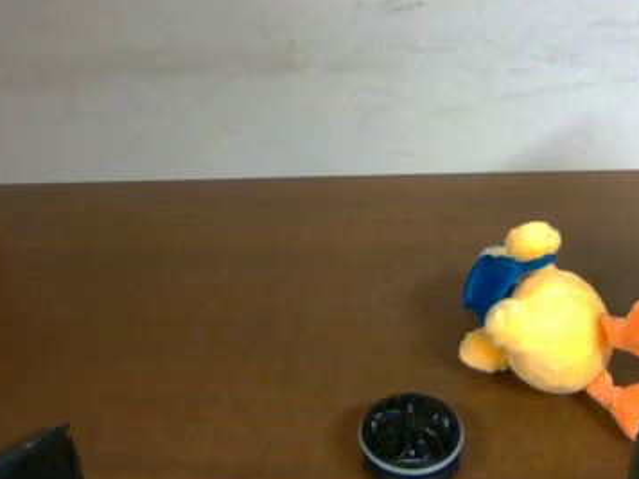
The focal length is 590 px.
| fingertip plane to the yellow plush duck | 183 millimeters. |
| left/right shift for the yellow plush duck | 100 millimeters to the right. |
